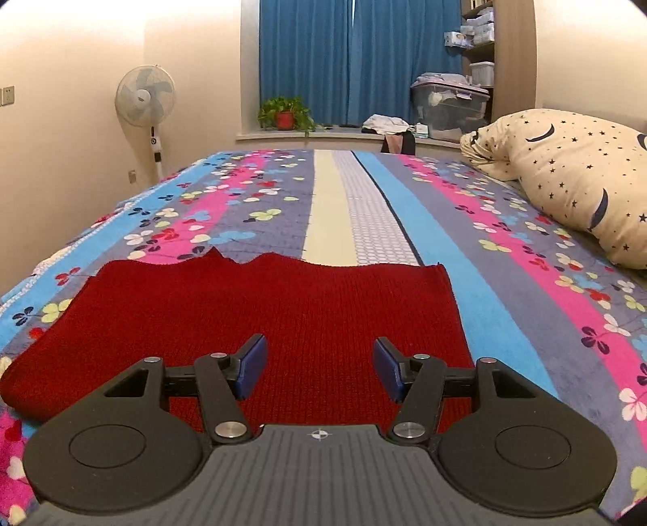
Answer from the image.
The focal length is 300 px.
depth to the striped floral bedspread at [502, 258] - 55.2 centimeters
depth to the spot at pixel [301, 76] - 233.0 centimeters
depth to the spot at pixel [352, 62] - 223.8 centimeters
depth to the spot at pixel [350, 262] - 51.1 centimeters
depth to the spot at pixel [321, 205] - 77.7 centimeters
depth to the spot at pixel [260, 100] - 243.6 centimeters
